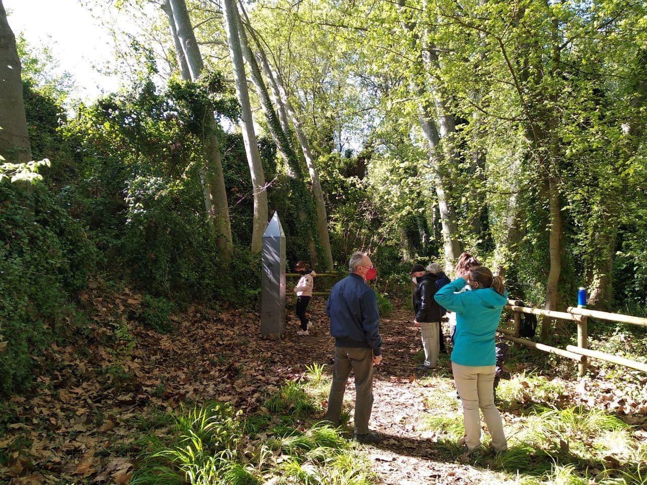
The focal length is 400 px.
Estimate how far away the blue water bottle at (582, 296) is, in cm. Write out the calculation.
Edges: (582, 286), (582, 307)
Actual size: about 30.1 cm
Size in pixels = 307 - 286 = 21 px
Distance = focal length * actual size / size in pixels = 400 * 30.1 / 21 = 573.3 cm
